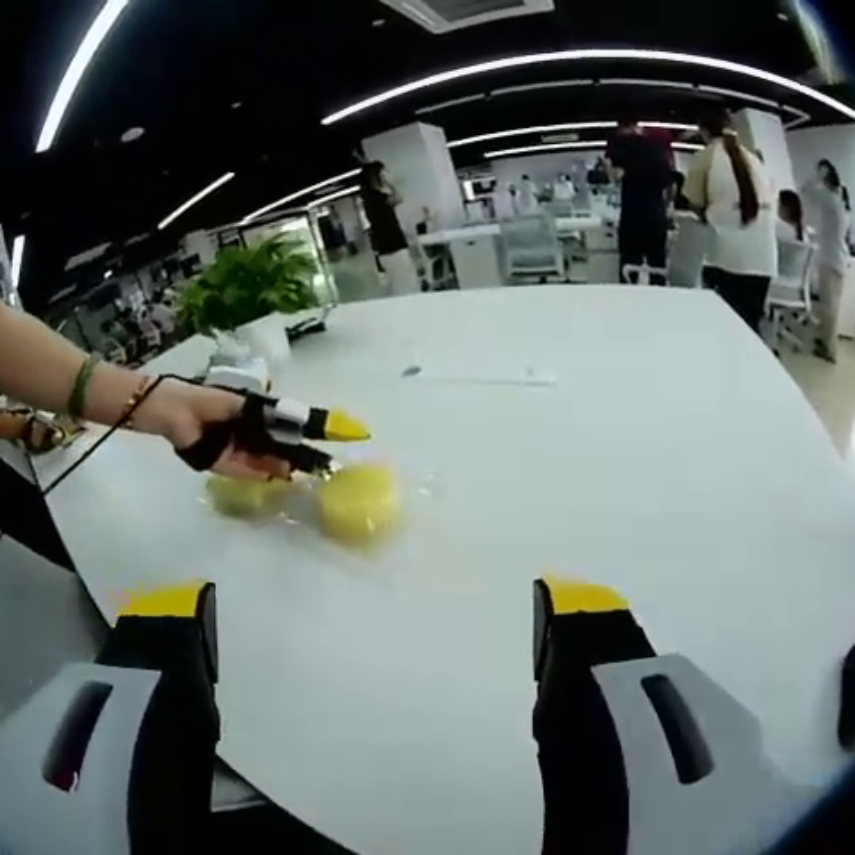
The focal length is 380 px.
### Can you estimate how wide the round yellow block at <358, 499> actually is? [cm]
7.7 centimetres

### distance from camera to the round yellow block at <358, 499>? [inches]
13.7 inches

